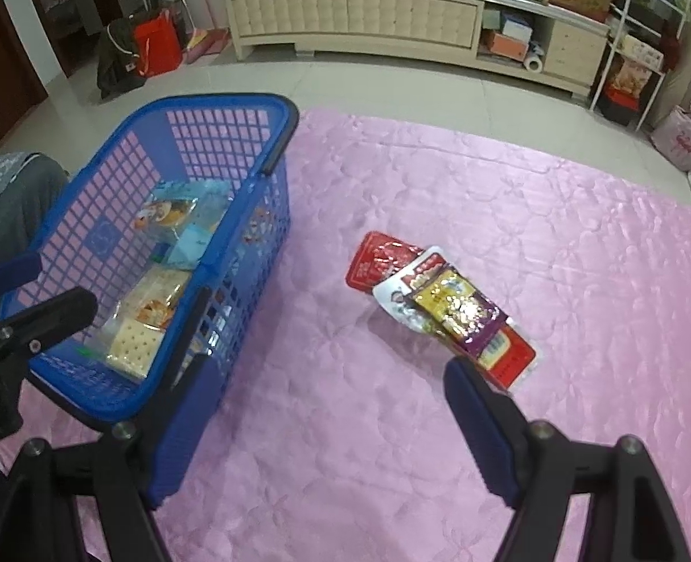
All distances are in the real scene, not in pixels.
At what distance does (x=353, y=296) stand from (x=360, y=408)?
95 mm

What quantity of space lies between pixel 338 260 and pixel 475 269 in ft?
0.419

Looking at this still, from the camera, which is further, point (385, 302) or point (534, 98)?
point (534, 98)

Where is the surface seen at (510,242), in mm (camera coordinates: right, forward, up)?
(165, 321, 37)

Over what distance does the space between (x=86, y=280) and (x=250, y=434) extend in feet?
0.635

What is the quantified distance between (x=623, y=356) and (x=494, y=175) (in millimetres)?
246

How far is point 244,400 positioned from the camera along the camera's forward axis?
256 millimetres

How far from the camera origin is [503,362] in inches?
10.31

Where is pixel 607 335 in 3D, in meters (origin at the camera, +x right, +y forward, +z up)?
(0.253, 0.265, -0.055)

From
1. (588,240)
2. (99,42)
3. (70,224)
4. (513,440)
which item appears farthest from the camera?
(99,42)

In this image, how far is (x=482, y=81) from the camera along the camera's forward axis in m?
1.223

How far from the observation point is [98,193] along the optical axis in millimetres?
242

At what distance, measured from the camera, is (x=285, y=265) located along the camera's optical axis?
316 millimetres

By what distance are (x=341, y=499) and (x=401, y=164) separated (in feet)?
1.107

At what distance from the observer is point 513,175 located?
366mm

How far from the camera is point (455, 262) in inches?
12.32

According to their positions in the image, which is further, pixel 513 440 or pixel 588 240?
pixel 588 240

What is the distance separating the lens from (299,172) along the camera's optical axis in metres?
0.375

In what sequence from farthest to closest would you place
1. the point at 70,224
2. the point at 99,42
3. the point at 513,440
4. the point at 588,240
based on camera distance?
the point at 99,42, the point at 588,240, the point at 70,224, the point at 513,440

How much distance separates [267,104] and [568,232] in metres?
0.330

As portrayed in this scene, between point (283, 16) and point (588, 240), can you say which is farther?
point (283, 16)

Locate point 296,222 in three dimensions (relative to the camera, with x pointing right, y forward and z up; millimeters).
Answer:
(-49, 340, 57)

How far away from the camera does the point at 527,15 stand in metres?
0.997
